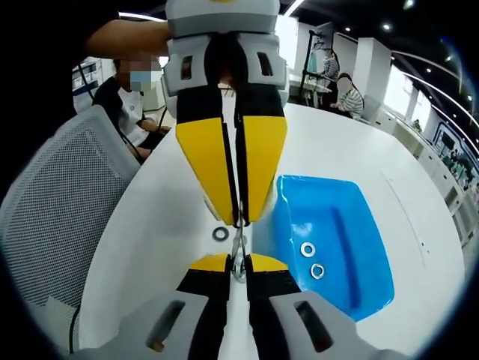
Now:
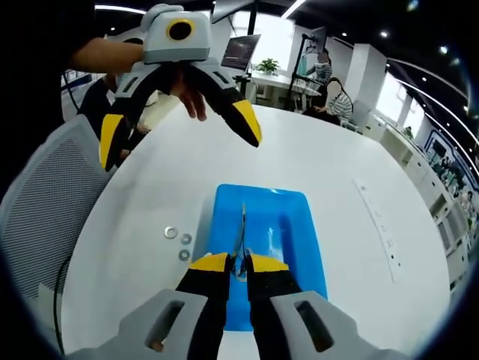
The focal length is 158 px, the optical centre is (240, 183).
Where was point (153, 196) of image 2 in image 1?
[190, 194]
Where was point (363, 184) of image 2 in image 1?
[389, 176]
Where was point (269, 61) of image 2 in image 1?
hidden
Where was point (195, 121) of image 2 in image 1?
hidden
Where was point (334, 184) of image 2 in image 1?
[367, 176]
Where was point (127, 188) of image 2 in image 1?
[156, 187]
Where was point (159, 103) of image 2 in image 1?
hidden
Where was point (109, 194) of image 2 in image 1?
[134, 195]
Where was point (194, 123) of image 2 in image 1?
hidden
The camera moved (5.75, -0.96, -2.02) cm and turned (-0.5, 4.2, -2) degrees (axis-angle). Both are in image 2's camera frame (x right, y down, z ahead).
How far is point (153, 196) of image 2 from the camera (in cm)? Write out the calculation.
Match in image 1: (190, 194)
Lens distortion: too large to triangulate
Estimated depth ≈ 23.7 cm
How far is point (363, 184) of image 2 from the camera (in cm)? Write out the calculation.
Match in image 1: (389, 176)
Lens distortion: too large to triangulate
Estimated depth ≈ 34.1 cm
